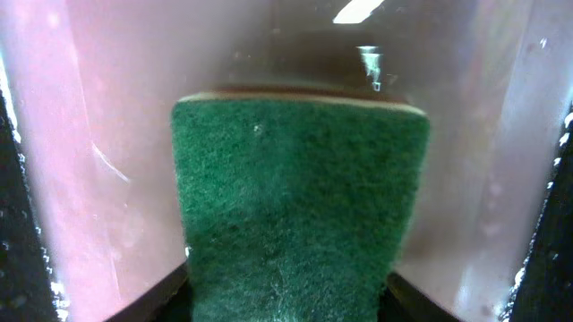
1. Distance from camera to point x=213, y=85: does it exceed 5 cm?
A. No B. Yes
B
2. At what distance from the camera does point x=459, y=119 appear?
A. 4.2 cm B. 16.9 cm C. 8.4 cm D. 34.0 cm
C
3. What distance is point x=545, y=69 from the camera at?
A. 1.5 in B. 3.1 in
B
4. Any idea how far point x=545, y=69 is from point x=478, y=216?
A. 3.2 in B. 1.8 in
B
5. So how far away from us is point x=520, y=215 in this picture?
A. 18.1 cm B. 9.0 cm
B
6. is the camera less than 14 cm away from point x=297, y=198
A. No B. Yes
B
